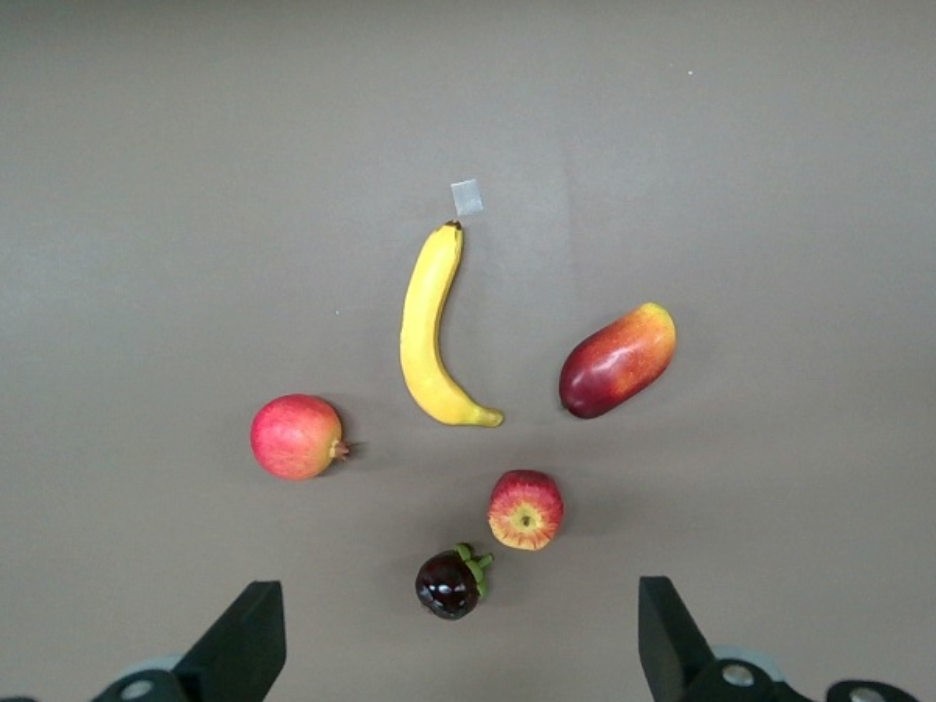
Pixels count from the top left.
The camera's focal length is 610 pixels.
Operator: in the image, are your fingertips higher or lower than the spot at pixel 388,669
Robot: Higher.
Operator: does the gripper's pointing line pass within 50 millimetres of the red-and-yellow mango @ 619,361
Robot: No.
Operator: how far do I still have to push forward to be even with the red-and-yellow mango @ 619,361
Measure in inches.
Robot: 13.7
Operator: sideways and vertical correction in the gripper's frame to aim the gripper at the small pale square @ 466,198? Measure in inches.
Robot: 1.0 to the left and 7.1 up
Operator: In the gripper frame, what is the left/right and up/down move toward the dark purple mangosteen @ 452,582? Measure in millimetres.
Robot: 36 to the left and 168 down
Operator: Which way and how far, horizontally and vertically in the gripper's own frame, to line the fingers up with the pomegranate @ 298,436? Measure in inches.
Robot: 6.6 to the left and 1.2 down
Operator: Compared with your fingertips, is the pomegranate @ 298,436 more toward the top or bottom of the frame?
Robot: Top.
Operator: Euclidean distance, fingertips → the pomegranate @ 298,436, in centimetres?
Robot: 39.6
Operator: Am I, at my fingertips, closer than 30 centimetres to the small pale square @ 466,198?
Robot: No.
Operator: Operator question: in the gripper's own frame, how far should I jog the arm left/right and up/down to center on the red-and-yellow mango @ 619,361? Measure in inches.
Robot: 4.2 to the right and 1.4 up
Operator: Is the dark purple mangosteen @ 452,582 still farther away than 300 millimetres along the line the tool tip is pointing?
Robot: Yes.
